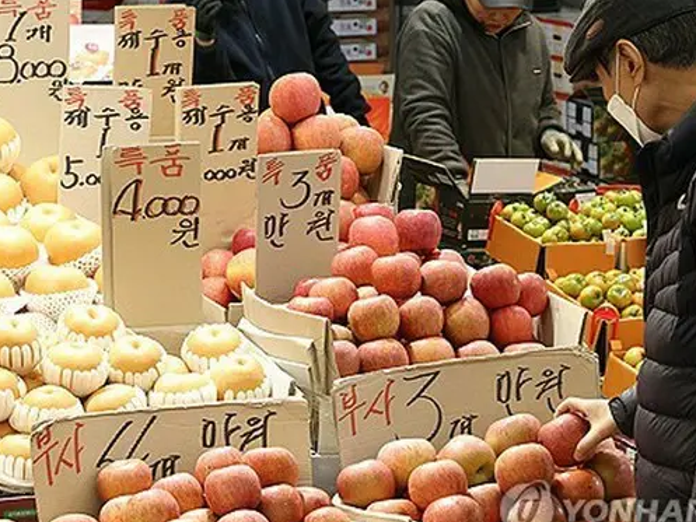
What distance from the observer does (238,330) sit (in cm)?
295

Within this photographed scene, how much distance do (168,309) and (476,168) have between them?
2110 mm

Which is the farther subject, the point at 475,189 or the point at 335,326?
the point at 475,189

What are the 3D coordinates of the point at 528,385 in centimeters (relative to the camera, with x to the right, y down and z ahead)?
(33, 23, 273)

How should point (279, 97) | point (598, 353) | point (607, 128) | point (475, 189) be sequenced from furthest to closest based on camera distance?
point (607, 128) → point (475, 189) → point (598, 353) → point (279, 97)

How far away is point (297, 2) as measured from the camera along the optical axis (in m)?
5.01

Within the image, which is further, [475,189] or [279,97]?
[475,189]

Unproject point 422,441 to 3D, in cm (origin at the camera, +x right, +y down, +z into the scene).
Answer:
(13, 31, 252)

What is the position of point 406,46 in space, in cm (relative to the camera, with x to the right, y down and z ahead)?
(21, -77, 534)

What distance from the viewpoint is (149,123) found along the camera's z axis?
3.28 meters

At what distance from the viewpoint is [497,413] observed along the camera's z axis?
2712 mm

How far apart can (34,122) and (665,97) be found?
1.80 meters

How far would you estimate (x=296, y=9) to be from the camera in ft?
16.5

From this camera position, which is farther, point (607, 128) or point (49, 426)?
point (607, 128)

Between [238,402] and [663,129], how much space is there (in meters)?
0.83

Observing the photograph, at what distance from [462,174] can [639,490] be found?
2935 millimetres

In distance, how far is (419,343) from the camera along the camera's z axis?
284 cm

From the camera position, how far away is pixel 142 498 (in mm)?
2255

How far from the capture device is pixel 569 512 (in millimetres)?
2477

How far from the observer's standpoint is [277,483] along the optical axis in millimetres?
2382

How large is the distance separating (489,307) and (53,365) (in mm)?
870

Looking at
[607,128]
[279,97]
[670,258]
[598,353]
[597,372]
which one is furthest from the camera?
[607,128]

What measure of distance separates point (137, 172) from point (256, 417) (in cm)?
62
